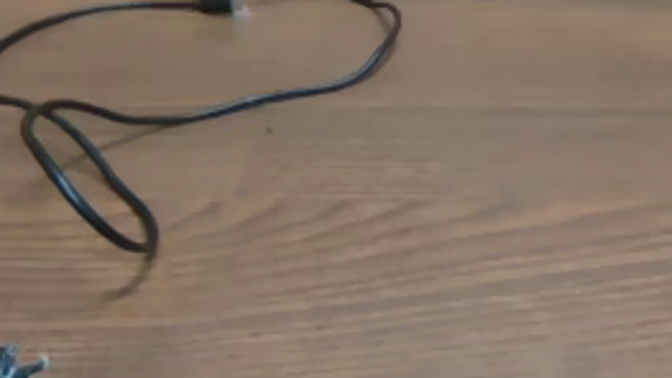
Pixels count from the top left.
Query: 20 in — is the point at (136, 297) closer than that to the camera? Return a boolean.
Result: true
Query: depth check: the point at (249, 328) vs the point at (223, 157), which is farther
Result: The point at (223, 157), it's more distant.
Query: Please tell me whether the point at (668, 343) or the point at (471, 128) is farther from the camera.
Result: Looks like the point at (471, 128).
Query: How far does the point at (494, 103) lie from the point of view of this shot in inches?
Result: 19.0 in from the camera.
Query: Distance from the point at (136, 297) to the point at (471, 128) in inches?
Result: Around 8.0 in, point to point.
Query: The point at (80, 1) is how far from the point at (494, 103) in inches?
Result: Roughly 12.0 in.
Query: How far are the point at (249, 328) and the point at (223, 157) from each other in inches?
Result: approx 4.8 in
